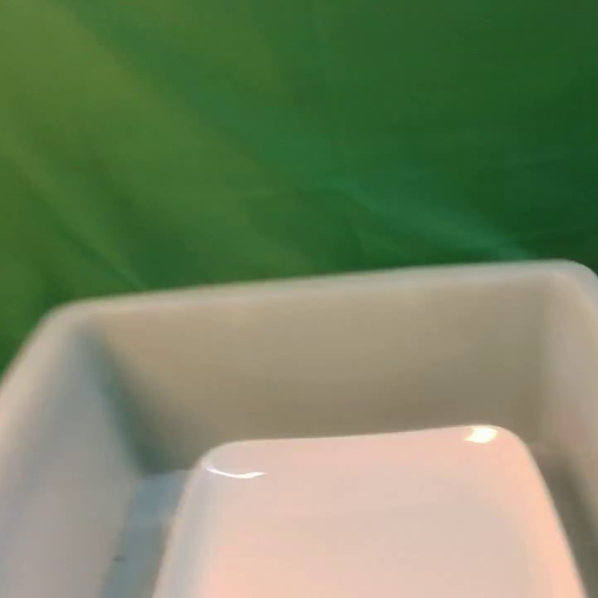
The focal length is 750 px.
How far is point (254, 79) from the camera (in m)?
0.52
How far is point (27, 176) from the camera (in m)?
0.55
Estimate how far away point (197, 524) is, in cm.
47.9
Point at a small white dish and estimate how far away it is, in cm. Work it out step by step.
Location: (404, 513)
Endpoints: (178, 512), (555, 512)
Size in the image = 555 - 178 = 377 px
True size ~ 24.2 cm
Distance from the camera = focal length * true size / size in the image = 750 * 24.2 / 377 = 48.1 cm
